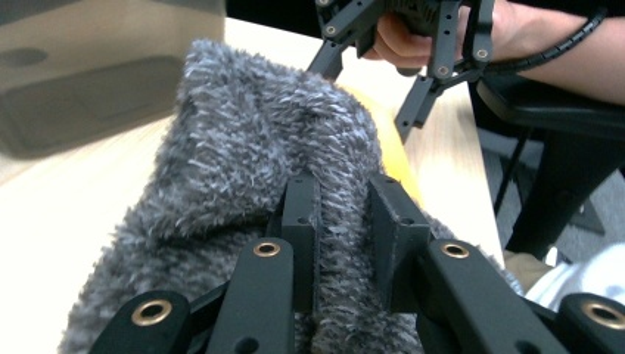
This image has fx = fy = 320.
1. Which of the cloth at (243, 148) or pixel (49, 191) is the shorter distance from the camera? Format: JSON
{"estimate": "cloth at (243, 148)"}
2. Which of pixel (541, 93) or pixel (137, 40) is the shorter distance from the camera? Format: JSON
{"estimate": "pixel (137, 40)"}
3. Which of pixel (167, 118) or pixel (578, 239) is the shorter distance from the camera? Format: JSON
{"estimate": "pixel (167, 118)"}
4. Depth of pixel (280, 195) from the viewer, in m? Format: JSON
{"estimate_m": 0.096}
